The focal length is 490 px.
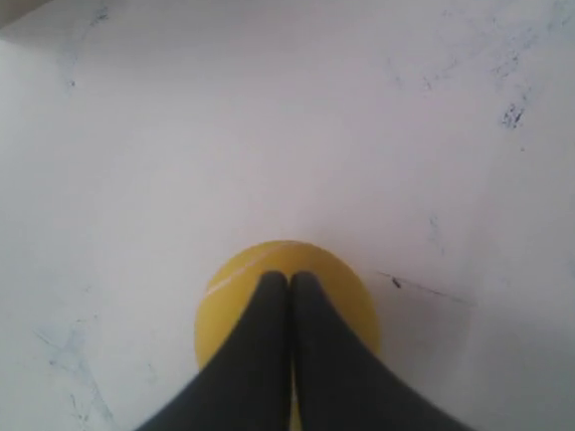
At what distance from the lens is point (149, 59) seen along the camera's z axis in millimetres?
223

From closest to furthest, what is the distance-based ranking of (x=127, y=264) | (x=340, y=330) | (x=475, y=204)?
1. (x=340, y=330)
2. (x=475, y=204)
3. (x=127, y=264)

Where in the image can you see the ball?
(228,286)

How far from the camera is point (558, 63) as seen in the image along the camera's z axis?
0.578 ft

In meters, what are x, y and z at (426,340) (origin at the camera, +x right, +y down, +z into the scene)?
(0.049, 0.044, 0.176)

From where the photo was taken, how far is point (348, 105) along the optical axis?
19.5 centimetres

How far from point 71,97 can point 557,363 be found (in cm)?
22.6

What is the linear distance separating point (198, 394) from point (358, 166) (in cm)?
13.1

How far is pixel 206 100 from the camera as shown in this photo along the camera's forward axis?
21.3 centimetres

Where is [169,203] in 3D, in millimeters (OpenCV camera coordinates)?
(-51, -5, 212)

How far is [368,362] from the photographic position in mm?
83

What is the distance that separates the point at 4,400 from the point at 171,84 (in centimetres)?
15.9

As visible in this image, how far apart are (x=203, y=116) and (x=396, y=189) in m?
0.088

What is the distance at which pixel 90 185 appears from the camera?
224 mm

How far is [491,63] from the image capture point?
182mm

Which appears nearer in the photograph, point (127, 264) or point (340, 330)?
point (340, 330)

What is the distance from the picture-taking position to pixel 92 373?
0.212m

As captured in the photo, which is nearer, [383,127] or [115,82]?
[383,127]
